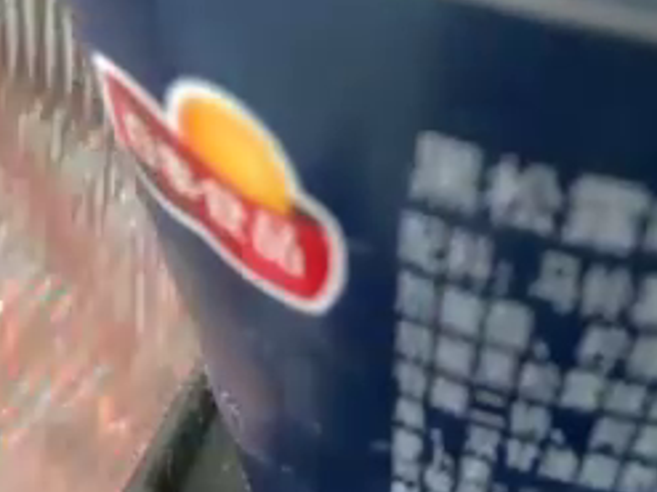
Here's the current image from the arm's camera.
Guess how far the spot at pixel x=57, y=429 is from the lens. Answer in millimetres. 382 mm
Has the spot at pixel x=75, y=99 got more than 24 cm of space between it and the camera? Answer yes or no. yes
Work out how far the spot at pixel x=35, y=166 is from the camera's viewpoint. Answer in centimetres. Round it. 44 cm
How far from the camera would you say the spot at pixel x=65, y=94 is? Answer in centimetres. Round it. 44 cm
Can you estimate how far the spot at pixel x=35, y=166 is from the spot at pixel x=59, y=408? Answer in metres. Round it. 0.12 m
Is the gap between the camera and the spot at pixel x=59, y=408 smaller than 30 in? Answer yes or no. yes
